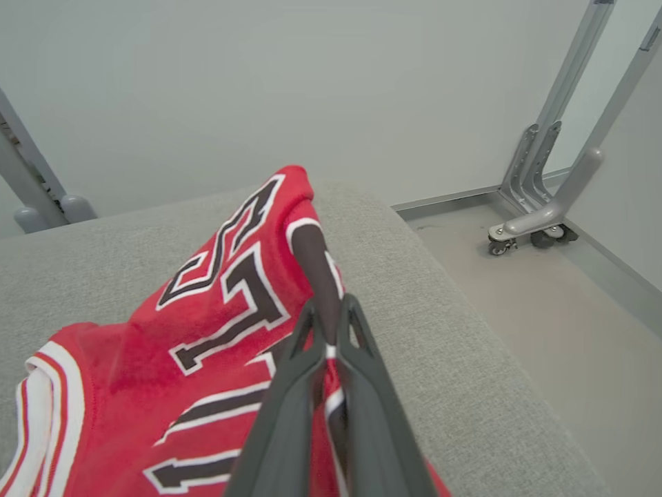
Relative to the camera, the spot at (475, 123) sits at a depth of 75.0 cm.
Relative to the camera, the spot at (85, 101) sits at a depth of 48.6 cm.
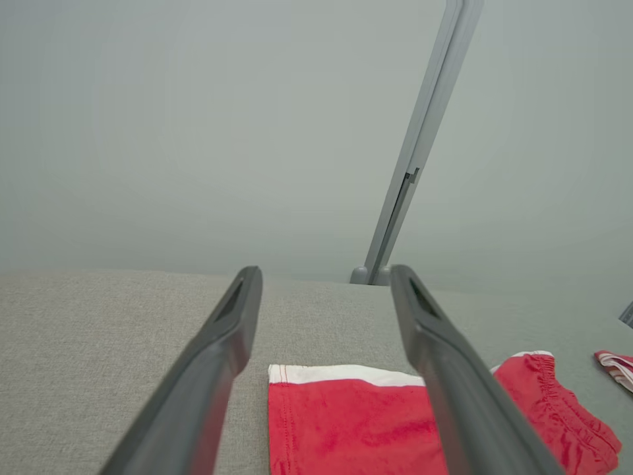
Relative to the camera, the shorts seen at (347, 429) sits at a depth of 25.4 cm.
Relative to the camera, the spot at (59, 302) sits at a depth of 36.0 cm.
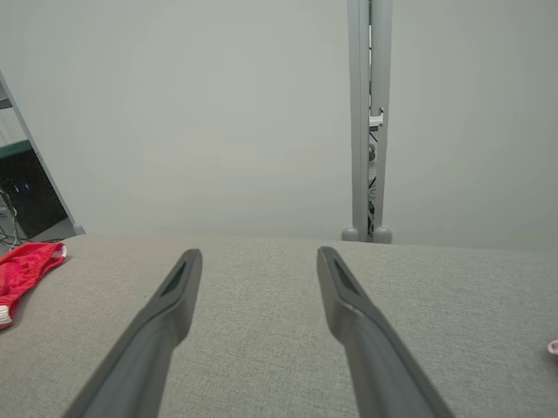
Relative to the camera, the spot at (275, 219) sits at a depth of 74.1 cm.
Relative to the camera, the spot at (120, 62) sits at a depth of 67.9 cm.
